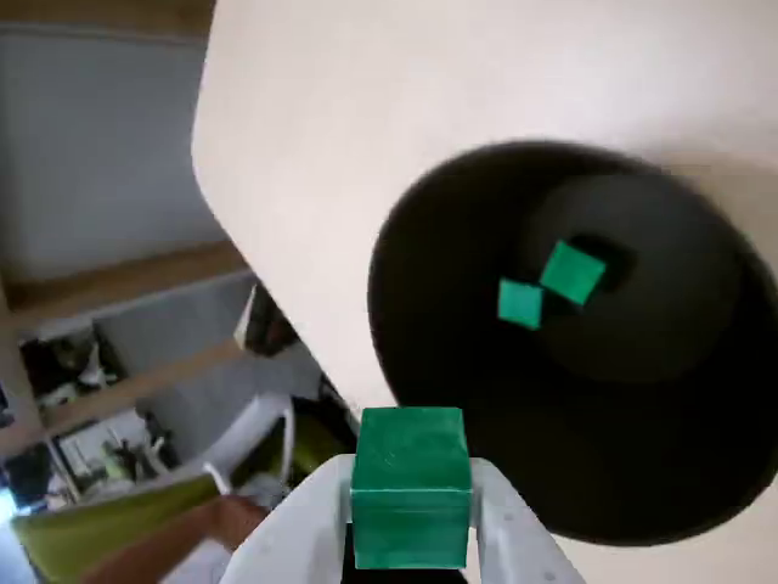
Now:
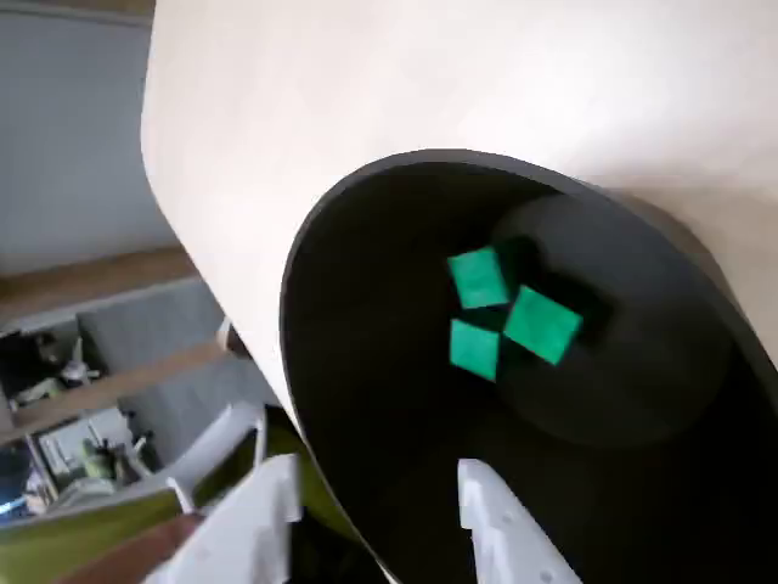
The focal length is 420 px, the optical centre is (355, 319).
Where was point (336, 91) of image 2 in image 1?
[370, 102]
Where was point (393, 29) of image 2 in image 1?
[421, 50]
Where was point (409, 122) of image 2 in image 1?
[436, 127]
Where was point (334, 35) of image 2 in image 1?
[369, 55]
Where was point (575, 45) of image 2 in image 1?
[575, 62]
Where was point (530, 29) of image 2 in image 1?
[538, 50]
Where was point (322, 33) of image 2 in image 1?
[358, 53]
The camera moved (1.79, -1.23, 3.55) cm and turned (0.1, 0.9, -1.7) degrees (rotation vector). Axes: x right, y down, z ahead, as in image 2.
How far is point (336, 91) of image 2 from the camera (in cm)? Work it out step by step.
In image 1: (370, 102)
Lens distortion: small
With the camera's turn undone = (370, 102) rotated by (-0.1, -0.9, 1.7) degrees = (370, 103)
Parallax in x = 370 - 336 = 34 px
Pixels from centre = 370 - 355 = 15 px
Depth = (focal length × move right - pixels from centre × move ahead) / parallax = (420 × 1.79 - 15 × 3.55) / 34 = (751.8 - 53.25) / 34 = 698.55 / 34 = 20.5 cm
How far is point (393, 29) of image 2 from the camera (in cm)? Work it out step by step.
In image 1: (421, 50)
Lens distortion: small
With the camera's turn undone = (421, 50) rotated by (-0.1, -0.9, 1.7) degrees = (422, 54)
Parallax in x = 422 - 393 = 29 px
Pixels from centre = 422 - 355 = 67 px
Depth = (focal length × move right - pixels from centre × move ahead) / parallax = (420 × 1.79 - 67 × 3.55) / 29 = (751.8 - 237.85) / 29 = 513.95 / 29 = 17.7 cm
